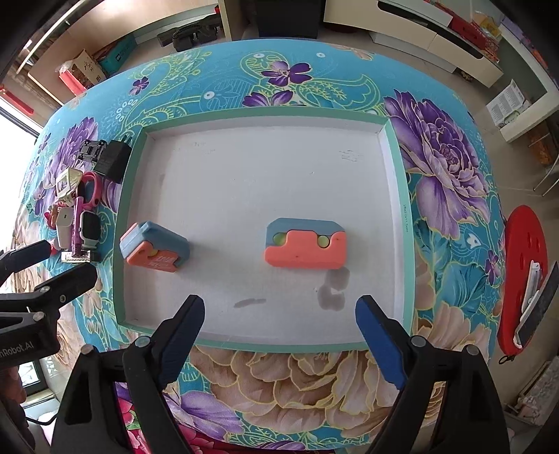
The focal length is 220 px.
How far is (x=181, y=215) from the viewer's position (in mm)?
207

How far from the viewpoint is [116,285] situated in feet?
0.574

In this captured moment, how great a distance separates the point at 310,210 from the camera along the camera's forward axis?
8.00 inches

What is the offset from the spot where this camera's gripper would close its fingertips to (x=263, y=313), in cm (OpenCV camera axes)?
(-1.6, 3.2, 6.2)

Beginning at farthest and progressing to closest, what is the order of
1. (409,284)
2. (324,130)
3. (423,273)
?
(324,130), (423,273), (409,284)

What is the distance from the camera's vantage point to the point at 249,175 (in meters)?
0.210

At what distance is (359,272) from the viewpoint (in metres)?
0.194

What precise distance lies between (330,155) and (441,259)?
17.2cm

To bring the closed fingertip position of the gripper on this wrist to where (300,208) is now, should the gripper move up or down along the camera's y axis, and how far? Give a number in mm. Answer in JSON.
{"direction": "up", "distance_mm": 67}

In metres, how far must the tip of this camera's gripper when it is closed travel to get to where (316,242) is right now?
0.067

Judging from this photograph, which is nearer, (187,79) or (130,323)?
(130,323)

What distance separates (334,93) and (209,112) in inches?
6.18

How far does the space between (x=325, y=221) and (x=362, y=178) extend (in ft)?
0.230

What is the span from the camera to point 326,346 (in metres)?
0.165

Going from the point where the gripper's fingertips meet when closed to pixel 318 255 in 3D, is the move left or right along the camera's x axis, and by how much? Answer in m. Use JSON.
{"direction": "right", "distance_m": 0.032}

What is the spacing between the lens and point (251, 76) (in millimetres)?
227

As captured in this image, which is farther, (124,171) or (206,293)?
(124,171)

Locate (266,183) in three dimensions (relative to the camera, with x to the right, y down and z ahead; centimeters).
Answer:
(-1.2, -5.6, 20.8)

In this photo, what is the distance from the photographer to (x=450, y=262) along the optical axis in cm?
18.9

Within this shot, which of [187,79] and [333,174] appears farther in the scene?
[187,79]

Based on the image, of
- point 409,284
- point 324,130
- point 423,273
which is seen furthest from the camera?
point 324,130

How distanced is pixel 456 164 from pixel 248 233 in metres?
0.289

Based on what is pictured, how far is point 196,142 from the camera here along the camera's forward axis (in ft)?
0.718

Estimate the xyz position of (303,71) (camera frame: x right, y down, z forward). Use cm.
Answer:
(3.4, -23.2, 22.5)

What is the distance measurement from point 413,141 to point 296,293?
231mm

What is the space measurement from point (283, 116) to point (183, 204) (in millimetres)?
143

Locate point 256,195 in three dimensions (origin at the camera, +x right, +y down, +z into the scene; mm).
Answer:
(-21, -44, 207)
